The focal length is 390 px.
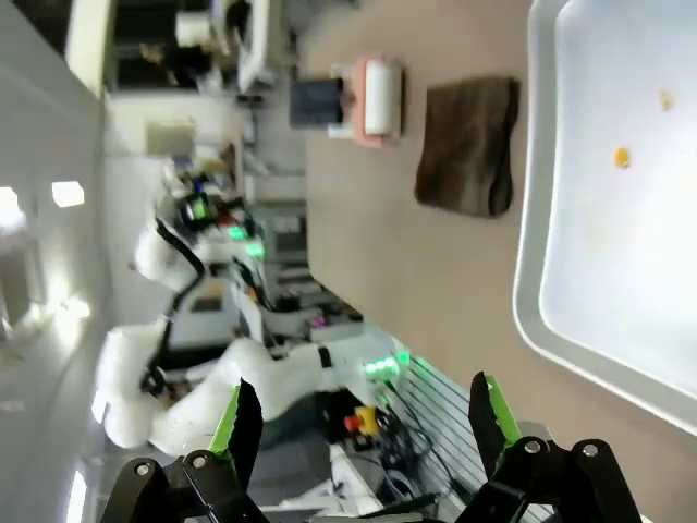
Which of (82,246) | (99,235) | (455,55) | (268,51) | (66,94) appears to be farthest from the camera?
(99,235)

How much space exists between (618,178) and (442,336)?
33.1 cm

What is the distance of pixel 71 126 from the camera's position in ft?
11.639

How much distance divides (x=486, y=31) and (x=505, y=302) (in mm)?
318

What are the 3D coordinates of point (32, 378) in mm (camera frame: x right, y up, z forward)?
(-2407, -820, 2269)

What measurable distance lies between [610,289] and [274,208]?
84.99 inches

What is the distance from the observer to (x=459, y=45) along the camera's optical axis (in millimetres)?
437

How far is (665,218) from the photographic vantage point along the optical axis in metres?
0.239

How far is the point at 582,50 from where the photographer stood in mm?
281

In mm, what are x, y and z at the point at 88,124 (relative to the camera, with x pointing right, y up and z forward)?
(-3406, 1913, 4205)

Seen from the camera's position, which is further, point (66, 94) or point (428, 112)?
point (66, 94)

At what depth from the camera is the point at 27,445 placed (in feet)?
6.329

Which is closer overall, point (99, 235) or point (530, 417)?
point (530, 417)

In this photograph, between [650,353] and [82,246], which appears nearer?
[650,353]

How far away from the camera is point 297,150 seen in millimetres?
3843

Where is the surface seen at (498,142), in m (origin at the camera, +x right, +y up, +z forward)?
(0.159, 0.137, 0.391)

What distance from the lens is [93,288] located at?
4232 mm

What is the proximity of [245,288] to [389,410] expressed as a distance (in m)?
1.836

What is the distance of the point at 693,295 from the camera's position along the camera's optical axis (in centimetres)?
22.0

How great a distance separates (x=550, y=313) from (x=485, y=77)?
10.46 inches

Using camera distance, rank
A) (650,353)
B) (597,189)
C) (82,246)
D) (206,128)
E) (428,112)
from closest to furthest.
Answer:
(650,353) < (597,189) < (428,112) < (82,246) < (206,128)

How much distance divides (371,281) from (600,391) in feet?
1.572

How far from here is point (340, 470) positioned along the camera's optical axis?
3.542 feet
